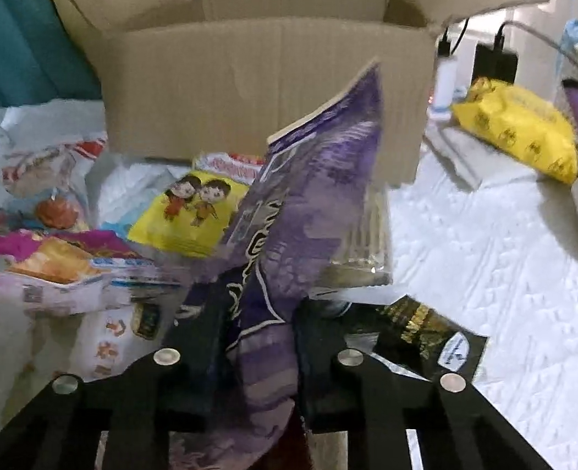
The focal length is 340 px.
Using depth, how far is the point at (48, 256) from the point at (408, 171)?
=> 23 cm
Using depth, how far is the point at (235, 3) from the point at (351, 365)?
=> 46 cm
Using depth, how far is the point at (325, 16) from the point at (142, 121)?
=> 29 cm
How far away does the point at (142, 121) sit from the point where this was shot?
=> 24 cm
What depth would a depth sensor at the camera report for the point at (351, 365)?
=> 8 cm
Say which is more distant from the camera: the point at (325, 16) or the point at (48, 256).
=> The point at (325, 16)
